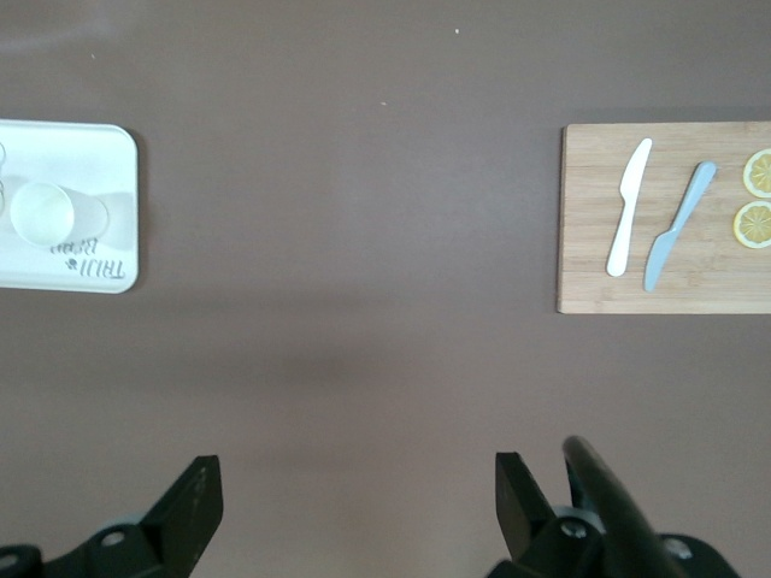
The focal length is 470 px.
Question: what is distance of the cup at (52,216) to the camera
Answer in a sentence.
Answer: Along the camera's viewing axis, the cup at (52,216) is 0.574 m out.

Question: Check whether the cup at (52,216) measures more than 0.1 m from side to side.
Answer: No

